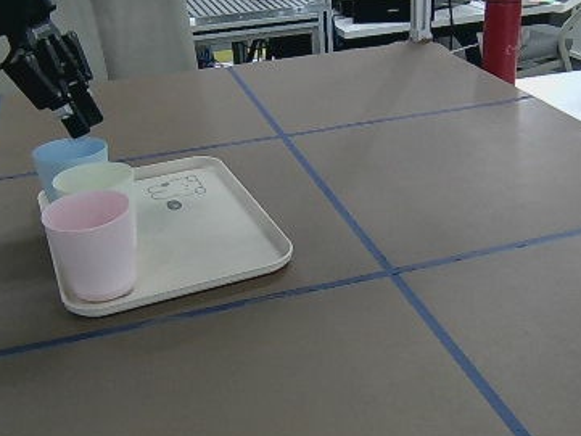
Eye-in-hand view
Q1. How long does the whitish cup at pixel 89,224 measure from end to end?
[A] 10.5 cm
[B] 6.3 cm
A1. A

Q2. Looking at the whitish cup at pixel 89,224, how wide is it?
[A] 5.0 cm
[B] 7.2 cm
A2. B

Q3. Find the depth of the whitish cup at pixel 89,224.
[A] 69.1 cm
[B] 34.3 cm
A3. A

